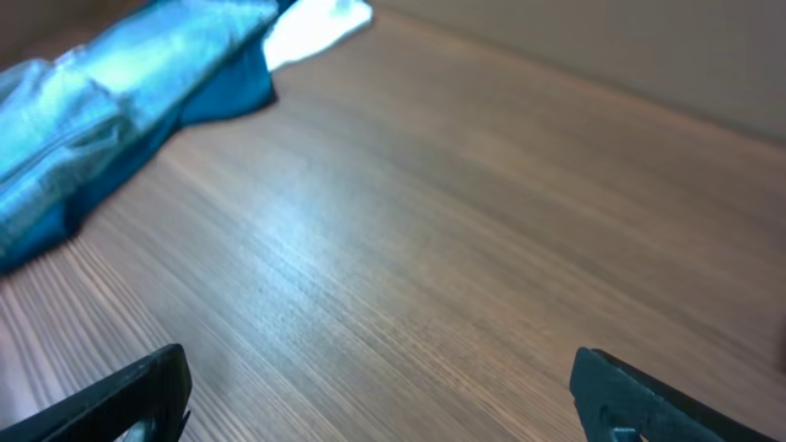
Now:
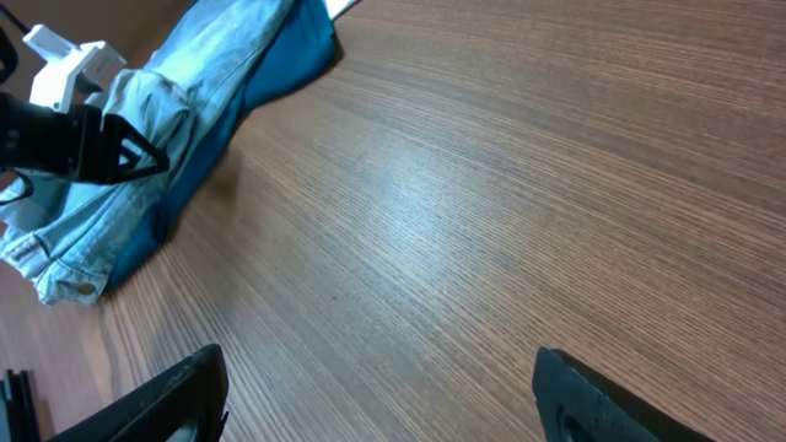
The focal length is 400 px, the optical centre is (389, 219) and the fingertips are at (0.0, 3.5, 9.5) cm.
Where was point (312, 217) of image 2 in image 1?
[242, 225]
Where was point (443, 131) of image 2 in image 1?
[358, 174]
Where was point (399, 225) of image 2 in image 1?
[319, 238]
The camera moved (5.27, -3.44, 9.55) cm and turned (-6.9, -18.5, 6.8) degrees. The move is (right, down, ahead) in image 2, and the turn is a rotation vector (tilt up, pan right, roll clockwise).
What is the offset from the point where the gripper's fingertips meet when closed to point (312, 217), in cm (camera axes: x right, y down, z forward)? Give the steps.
In image 1: (242, 225)
Lens distortion: small
Without the rotation = (242, 225) rotated by (6.9, 18.5, -6.8) degrees = (376, 186)
Disparity in x = 376 - 312 = 64 px
Pixels from centre = 376 - 389 = -13 px
Depth = (focal length * move right - pixels from centre * move ahead) / disparity = (400 * 5.27 - (-13) * 9.55) / 64 = (2108 - (-124.15)) / 64 = 2232.15 / 64 = 34.9 cm
Right of the camera = (x - centre x) * depth / focal length = (312 - 389) * 34.9 / 400 = -6.7 cm
Down from the camera = (y - centre y) * depth / focal length = (217 - 219) * 34.9 / 400 = -0.2 cm
From the fingertips = (right, down, depth) - fingertips = (-6.7, -0.2, 34.9) - (0.0, 3.5, 9.5) = (-6.7, -3.7, 25.4) cm
Would the fingertips close on that exact spot? no
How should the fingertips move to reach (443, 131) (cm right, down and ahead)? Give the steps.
In image 1: (358, 174)
Lens distortion: small
Without the rotation = (358, 174) rotated by (6.9, 18.5, -6.8) degrees = (481, 118)
Disparity in x = 481 - 443 = 38 px
Pixels from centre = 481 - 389 = 92 px
Depth = (focal length * move right - pixels from centre * move ahead) / disparity = (400 * 5.27 - 92 * 9.55) / 38 = (2108 - 878.6) / 38 = 1229.4 / 38 = 32.4 cm
Right of the camera = (x - centre x) * depth / focal length = (443 - 389) * 32.4 / 400 = 4.4 cm
Down from the camera = (y - centre y) * depth / focal length = (131 - 219) * 32.4 / 400 = -7.1 cm
From the fingertips = (right, down, depth) - fingertips = (4.4, -7.1, 32.4) - (0.0, 3.5, 9.5) = (4.4, -10.6, 22.9) cm
Would the fingertips close on that exact spot? no
